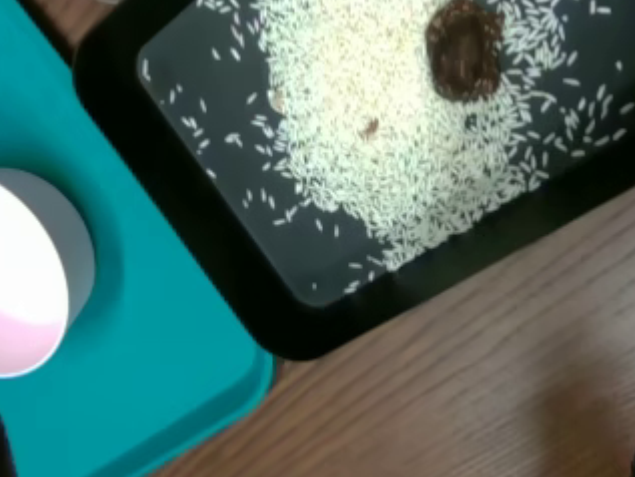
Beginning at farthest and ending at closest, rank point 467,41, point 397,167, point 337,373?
1. point 337,373
2. point 397,167
3. point 467,41

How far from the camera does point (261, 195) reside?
33.9 cm

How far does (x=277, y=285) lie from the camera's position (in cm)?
35.0

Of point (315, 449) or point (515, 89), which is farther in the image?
point (315, 449)

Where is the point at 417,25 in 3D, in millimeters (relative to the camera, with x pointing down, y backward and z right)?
(-96, -289, 45)

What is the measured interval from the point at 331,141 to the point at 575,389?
0.585ft

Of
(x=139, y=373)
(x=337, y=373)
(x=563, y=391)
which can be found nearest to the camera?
(x=563, y=391)

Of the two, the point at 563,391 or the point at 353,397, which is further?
the point at 353,397

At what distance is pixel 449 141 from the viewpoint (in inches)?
11.95

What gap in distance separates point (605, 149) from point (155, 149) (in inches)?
8.51

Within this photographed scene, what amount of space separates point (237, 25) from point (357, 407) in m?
0.22

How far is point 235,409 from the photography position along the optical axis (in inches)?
14.67

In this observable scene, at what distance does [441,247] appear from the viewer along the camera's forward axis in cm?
32.3

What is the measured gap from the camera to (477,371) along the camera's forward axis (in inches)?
13.62

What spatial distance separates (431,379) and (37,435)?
270 millimetres

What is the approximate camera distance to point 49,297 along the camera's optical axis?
0.39 metres

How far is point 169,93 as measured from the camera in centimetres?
33.3

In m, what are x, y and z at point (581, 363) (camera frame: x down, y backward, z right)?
(0.063, -0.330, 0.134)

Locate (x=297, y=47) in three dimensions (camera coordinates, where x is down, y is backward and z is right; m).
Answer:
(-0.092, -0.307, -0.009)

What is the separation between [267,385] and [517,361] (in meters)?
0.14

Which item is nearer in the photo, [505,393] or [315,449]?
[505,393]

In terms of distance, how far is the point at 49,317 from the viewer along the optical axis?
0.39m

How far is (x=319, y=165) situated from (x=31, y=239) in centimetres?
18.0
